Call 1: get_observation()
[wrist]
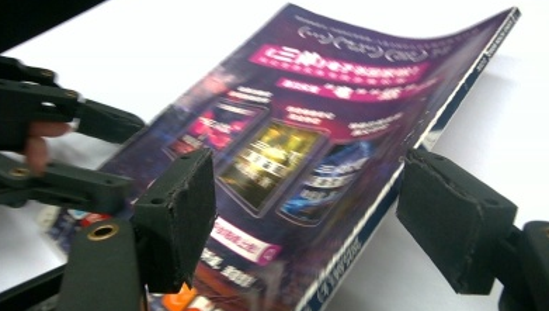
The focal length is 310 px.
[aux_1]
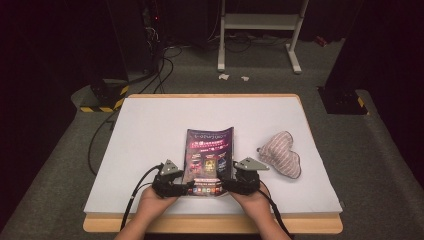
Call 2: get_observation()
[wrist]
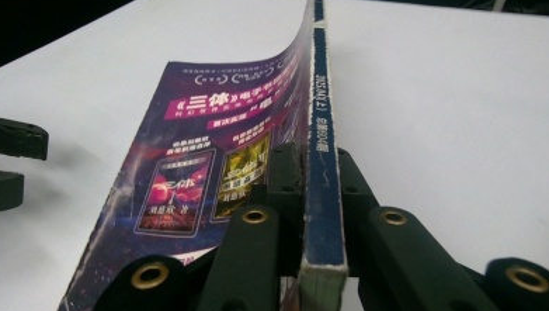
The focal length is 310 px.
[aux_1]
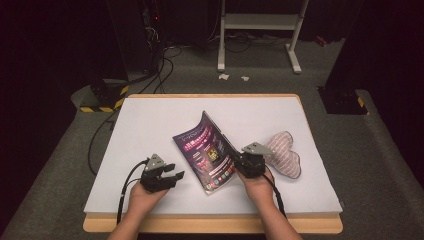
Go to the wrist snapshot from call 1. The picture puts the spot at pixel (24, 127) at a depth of 0.189 meters.
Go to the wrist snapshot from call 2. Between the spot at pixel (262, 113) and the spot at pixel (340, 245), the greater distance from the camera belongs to the spot at pixel (262, 113).
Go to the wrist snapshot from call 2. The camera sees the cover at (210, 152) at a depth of 0.213 meters.
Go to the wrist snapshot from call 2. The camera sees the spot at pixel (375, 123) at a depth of 0.225 meters.
